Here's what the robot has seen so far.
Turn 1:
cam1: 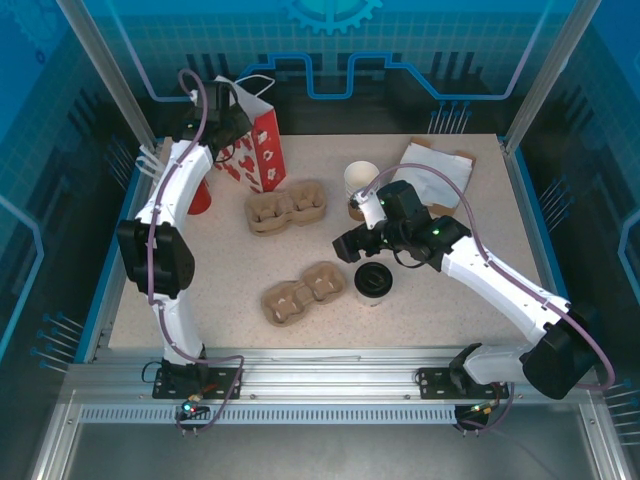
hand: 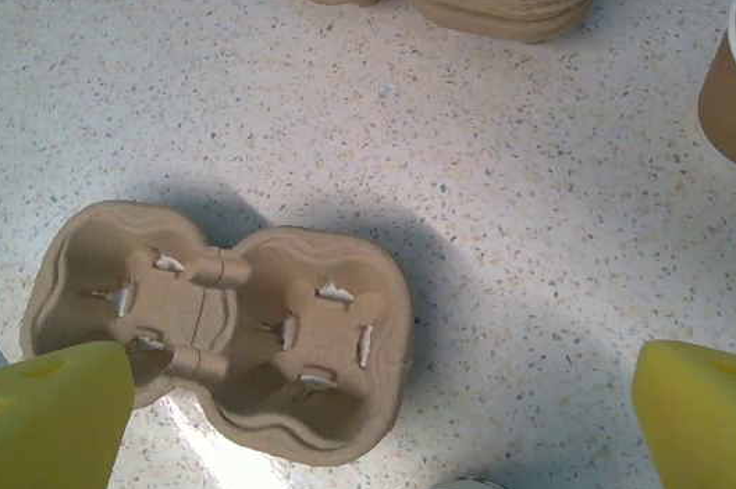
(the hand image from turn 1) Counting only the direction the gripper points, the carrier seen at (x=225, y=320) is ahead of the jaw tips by 5.5 in.
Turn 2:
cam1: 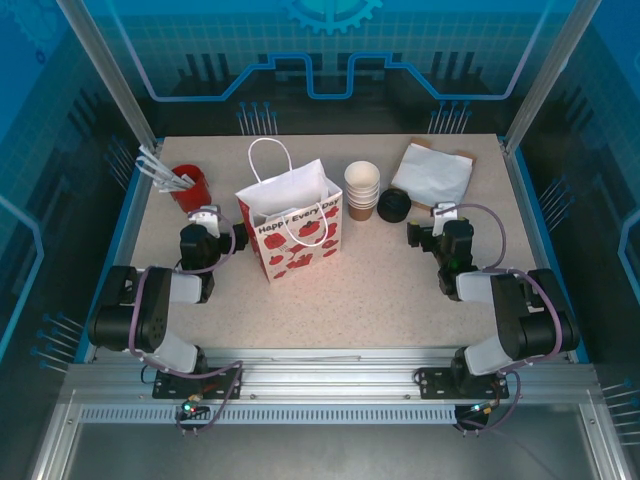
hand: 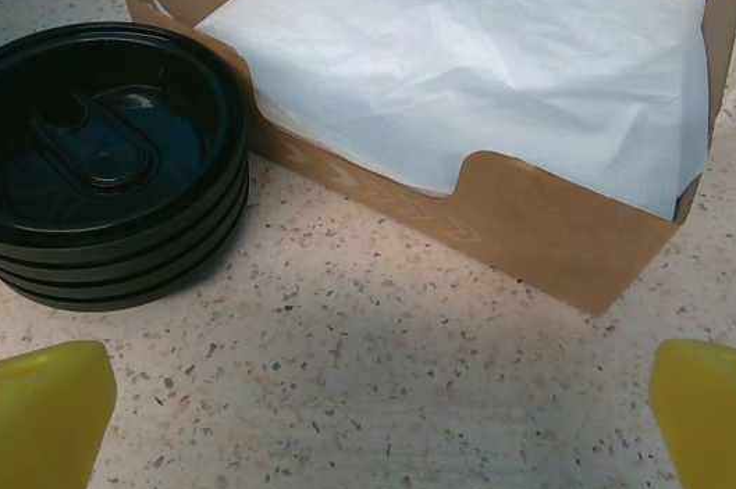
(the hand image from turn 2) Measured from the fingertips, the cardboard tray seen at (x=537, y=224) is 3.7 in away.
